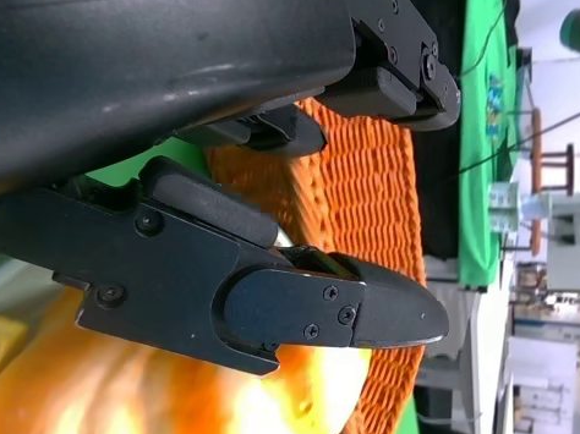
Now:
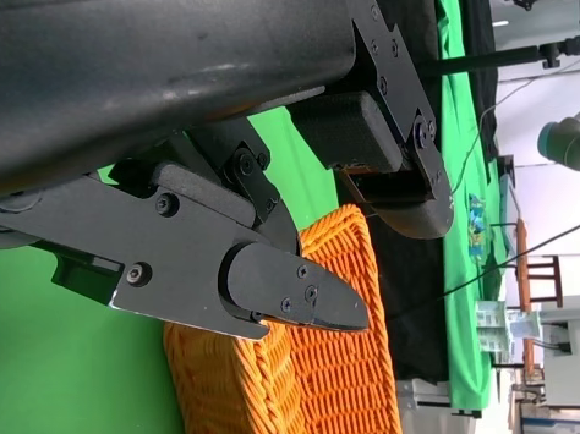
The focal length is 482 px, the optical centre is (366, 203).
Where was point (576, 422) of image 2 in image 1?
[565, 324]
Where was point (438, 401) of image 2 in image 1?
[446, 277]
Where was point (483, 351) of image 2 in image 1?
[493, 231]
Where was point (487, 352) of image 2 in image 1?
[496, 232]
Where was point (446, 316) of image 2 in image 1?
[459, 194]
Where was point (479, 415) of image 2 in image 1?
[484, 290]
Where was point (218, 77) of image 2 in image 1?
on the gripper
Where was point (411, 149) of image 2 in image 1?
moved
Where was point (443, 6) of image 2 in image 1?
out of view
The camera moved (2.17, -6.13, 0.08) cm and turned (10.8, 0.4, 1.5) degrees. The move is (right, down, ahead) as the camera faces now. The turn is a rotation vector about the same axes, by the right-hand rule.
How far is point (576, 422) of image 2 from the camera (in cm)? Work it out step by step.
In image 1: (565, 324)
Lens distortion: small
With the camera's turn undone = (565, 324) rotated by (-10.8, -0.4, -1.5) degrees = (579, 420)
Disparity in x = 579 − 576 = 3 px, too small to triangulate
Estimated depth ≈ 555.7 cm
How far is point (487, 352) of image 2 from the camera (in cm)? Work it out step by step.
In image 1: (496, 232)
Lens distortion: small
With the camera's turn undone = (496, 232) rotated by (-10.8, -0.4, -1.5) degrees = (498, 322)
Disparity in y = 322 − 352 = -30 px
Pixels from centre = 322 − 203 = 119 px
Depth = (focal length × move down − pixels from centre × move ahead) ÷ disparity = (482 × (-6.13) − 119 × 0.08) ÷ (-30) = (-2954.66 − 9.52) ÷ (-30) = -2964.18 ÷ (-30) = 98.8 cm
